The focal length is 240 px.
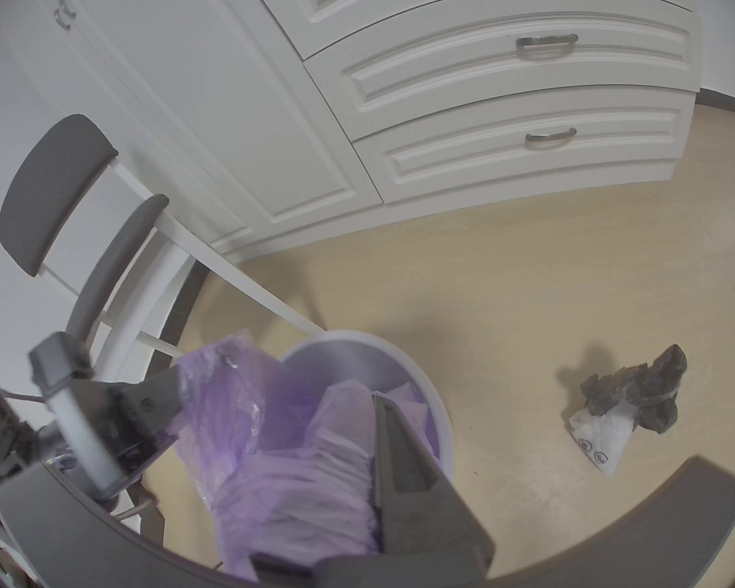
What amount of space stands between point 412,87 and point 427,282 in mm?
383

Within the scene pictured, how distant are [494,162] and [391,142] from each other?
22.4cm

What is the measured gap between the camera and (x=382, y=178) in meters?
0.507

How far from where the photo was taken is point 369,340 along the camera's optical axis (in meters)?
0.227

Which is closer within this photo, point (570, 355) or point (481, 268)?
point (570, 355)

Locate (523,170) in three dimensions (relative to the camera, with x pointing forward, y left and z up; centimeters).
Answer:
(41.9, -34.1, 26.4)

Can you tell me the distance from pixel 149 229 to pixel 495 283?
0.569 meters

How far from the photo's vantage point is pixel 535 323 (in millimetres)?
365

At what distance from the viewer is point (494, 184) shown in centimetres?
47.6

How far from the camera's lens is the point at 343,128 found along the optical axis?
40.4 cm

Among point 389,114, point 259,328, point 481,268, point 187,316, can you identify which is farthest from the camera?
point 187,316

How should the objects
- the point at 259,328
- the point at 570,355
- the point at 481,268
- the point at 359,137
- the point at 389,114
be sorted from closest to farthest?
the point at 570,355, the point at 389,114, the point at 359,137, the point at 481,268, the point at 259,328

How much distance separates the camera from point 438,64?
27.5cm

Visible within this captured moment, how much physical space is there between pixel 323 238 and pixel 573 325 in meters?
0.692

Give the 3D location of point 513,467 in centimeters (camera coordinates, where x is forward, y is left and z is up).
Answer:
(27.7, -21.7, -26.3)

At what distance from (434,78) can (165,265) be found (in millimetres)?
512

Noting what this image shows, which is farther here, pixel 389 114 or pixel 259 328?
pixel 259 328

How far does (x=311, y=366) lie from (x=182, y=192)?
0.735m

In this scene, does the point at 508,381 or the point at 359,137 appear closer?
the point at 508,381

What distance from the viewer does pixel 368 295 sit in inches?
22.20

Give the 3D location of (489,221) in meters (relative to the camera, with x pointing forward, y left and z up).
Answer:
(0.507, -0.289, 0.169)

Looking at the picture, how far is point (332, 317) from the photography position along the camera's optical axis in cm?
58.0

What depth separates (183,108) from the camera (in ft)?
1.157
